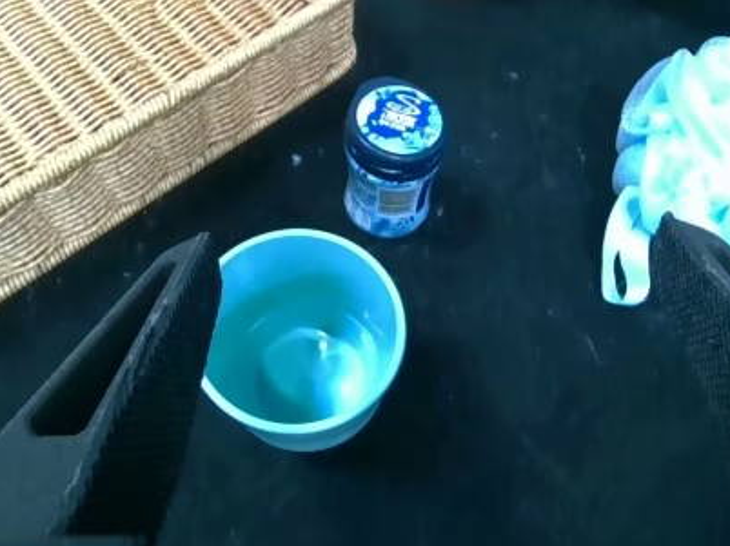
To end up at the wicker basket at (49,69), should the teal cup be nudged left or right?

left

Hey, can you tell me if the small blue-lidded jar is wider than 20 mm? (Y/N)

Y.

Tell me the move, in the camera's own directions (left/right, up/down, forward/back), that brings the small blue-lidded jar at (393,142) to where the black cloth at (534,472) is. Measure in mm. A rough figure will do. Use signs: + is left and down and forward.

[-70, 159, 19]

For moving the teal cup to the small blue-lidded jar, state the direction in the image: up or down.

up

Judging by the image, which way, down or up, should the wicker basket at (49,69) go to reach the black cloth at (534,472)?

down

